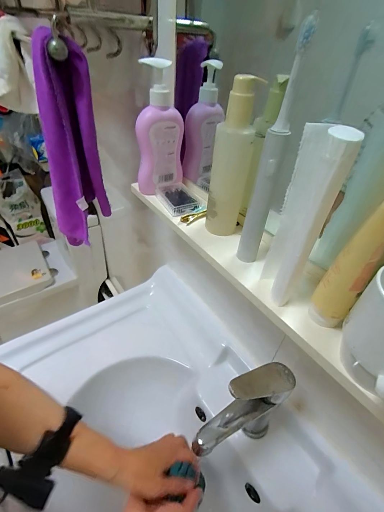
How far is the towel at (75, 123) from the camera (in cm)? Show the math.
Edges: (46, 26), (81, 244)
Real span ≈ 43.4 cm
Span in the image = √((81 − 46)² + (244 − 26)²) = 221 px
Focal length ≈ 270 px
Depth = focal length × real span / span in the image = 270 × 43.4 / 221 = 53.0 cm
